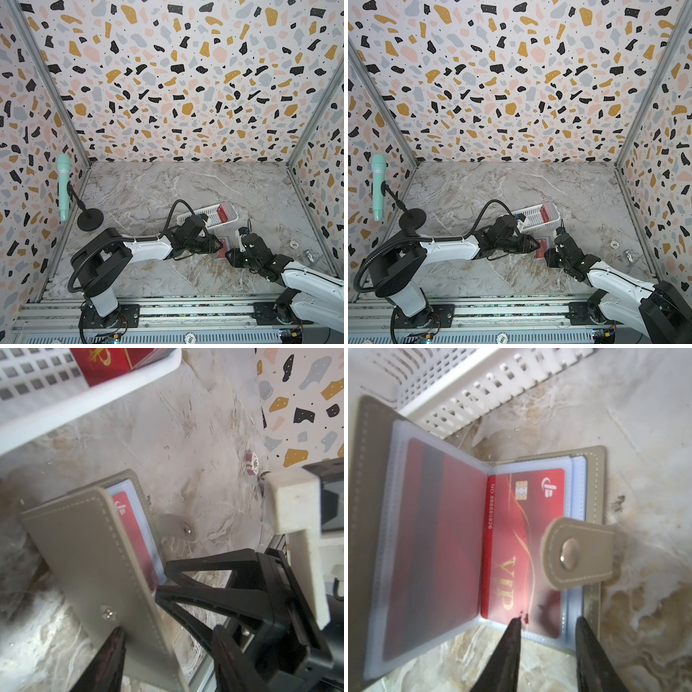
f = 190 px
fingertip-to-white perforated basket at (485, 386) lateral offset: 39 mm left.
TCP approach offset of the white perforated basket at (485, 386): 72 mm.
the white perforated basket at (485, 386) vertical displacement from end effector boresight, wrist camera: 102 mm up.
